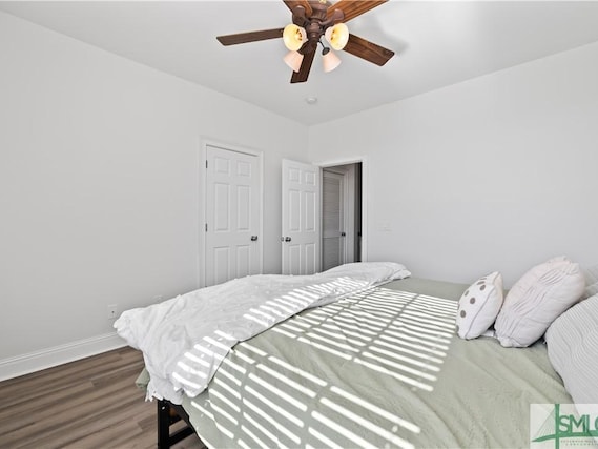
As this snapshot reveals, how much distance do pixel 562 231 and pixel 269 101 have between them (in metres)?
3.35

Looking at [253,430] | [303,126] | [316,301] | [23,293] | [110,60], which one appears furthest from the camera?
[303,126]

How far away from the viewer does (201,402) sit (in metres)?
1.11

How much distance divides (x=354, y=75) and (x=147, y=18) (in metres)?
1.88

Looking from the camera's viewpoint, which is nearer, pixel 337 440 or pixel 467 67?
pixel 337 440

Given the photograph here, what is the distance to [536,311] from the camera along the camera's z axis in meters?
1.14

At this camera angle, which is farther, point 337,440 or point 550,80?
point 550,80

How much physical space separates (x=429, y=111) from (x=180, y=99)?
278cm

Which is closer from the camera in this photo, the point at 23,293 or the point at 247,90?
the point at 23,293

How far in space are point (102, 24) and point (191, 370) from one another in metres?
2.68

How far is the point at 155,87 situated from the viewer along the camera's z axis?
9.64ft

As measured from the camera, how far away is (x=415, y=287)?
2119mm

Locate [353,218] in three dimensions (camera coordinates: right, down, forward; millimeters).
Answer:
(1000, -112, 5292)

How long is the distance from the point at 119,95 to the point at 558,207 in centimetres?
414

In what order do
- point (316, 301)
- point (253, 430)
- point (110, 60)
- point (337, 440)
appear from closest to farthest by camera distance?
point (337, 440) < point (253, 430) < point (316, 301) < point (110, 60)

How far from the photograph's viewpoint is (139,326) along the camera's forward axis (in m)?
1.38

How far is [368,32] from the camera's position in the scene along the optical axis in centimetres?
228

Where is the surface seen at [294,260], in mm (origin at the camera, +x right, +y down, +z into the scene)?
(-58, 506, 4094)

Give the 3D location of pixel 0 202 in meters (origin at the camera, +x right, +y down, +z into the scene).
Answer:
(-2.20, -0.16, 2.17)

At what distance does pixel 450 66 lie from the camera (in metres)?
2.79

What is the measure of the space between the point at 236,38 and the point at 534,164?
2.82 meters

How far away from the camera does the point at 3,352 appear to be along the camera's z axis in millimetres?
2175

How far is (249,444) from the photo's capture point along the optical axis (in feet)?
3.01
